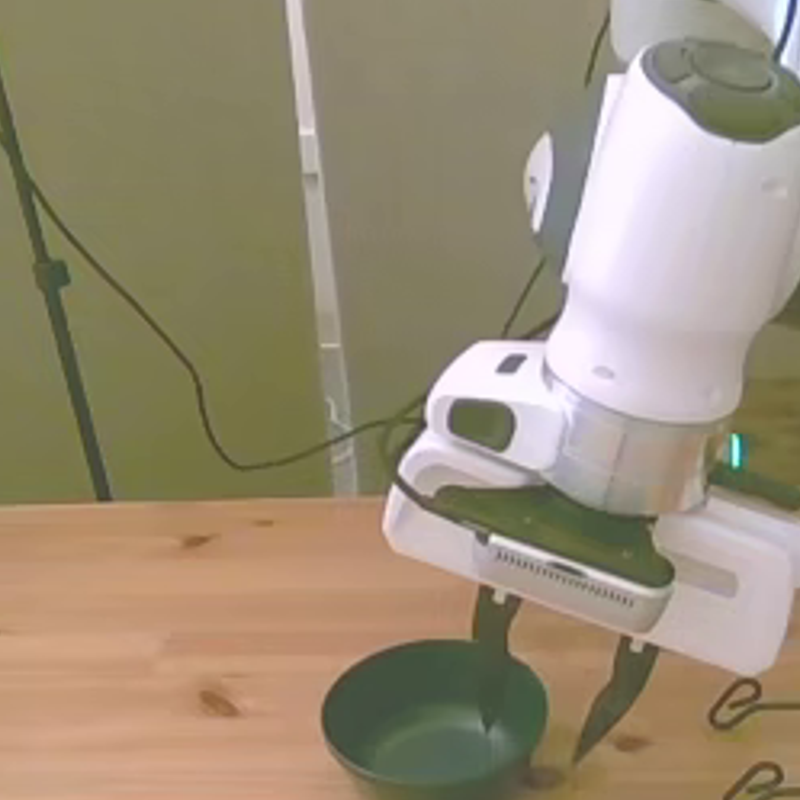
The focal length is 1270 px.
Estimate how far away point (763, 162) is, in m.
0.461
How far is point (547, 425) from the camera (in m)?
0.534
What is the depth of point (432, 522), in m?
0.603
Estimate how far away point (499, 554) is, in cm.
60.0
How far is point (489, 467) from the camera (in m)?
0.566
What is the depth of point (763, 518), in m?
0.563
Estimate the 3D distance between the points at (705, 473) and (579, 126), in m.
0.156
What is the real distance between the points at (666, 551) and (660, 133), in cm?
18.8
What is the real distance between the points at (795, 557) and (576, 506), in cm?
9.8
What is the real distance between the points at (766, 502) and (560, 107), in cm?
19.7
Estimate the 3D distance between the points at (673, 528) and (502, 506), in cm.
8.0
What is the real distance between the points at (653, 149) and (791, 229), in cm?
6.5
